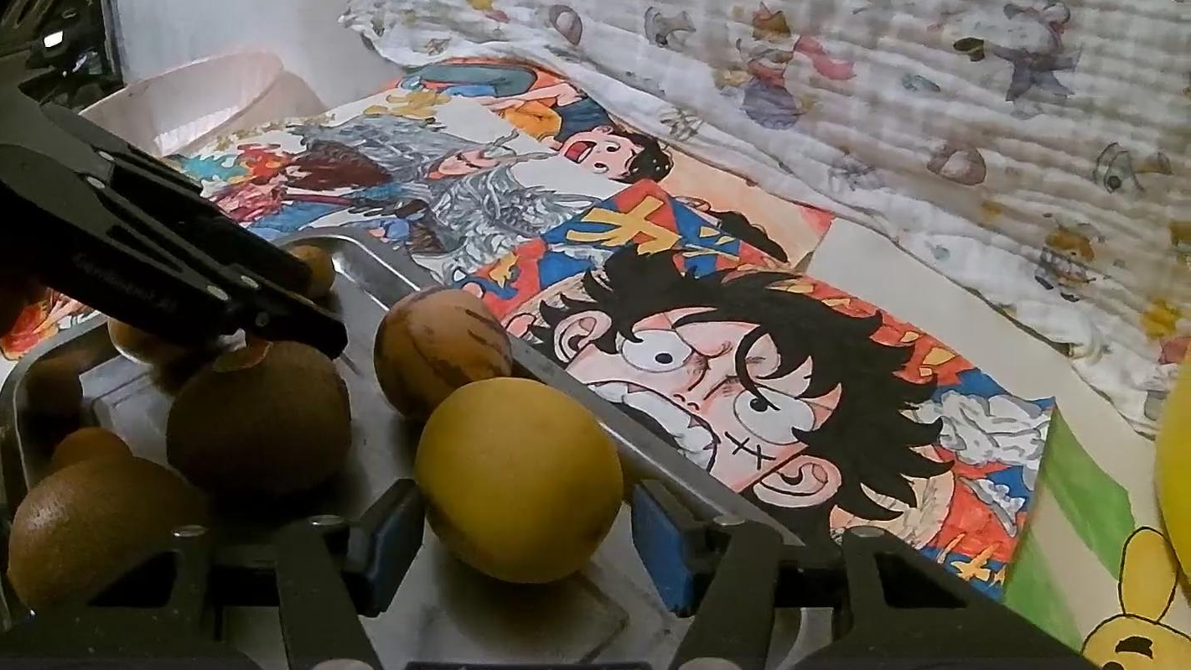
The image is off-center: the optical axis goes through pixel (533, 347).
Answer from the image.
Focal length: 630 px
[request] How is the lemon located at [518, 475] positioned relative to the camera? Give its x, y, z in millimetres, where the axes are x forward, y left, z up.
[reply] (155, 3, -33)
